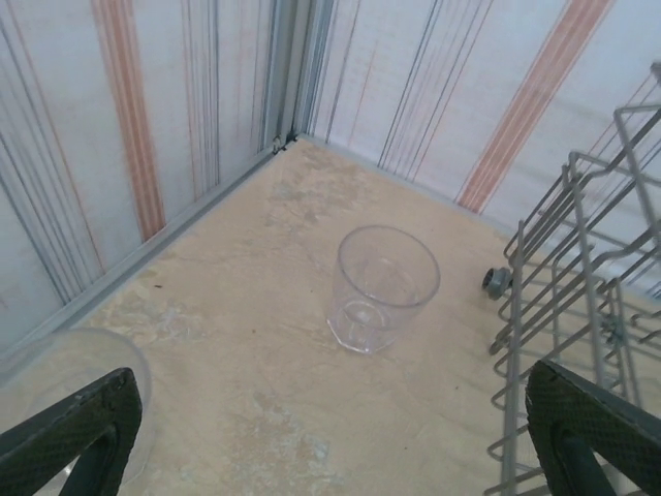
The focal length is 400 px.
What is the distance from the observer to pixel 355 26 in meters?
0.490

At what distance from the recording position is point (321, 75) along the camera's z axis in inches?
21.61

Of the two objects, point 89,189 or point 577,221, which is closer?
point 577,221

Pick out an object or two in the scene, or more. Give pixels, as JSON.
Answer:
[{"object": "clear cup", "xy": [380, 287]}]

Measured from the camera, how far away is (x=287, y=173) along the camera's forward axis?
515 millimetres

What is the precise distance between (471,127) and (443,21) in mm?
127

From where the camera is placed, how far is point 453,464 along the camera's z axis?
0.311 meters

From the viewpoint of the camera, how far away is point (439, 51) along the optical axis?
46.5cm

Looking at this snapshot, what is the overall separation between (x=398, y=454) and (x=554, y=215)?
0.227 m

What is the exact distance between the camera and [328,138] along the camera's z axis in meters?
0.602

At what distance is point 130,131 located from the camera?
358 mm

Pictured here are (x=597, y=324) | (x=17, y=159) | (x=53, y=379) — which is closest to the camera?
(x=597, y=324)

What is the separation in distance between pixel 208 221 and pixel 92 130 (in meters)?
0.144

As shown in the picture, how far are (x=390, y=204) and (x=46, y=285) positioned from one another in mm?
378

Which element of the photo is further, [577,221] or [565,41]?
[565,41]

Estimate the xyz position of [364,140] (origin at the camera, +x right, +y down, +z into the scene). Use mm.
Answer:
(54, -151, 578)

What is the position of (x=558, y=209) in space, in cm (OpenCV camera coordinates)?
(18.6, -2.9, 32.1)

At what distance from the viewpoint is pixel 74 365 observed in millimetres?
308
